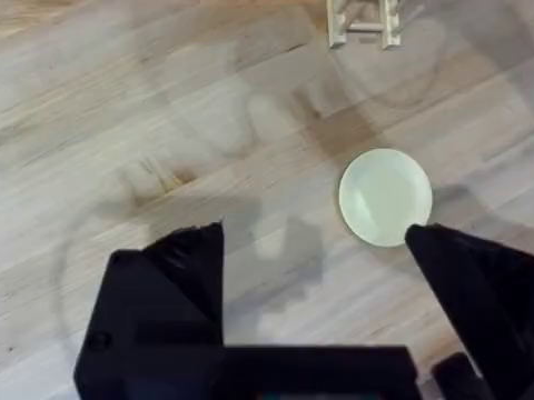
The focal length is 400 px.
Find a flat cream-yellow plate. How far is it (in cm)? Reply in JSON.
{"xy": [383, 197], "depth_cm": 47.7}
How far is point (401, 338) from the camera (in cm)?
47.1
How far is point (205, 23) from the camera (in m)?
0.469
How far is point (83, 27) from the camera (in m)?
0.450
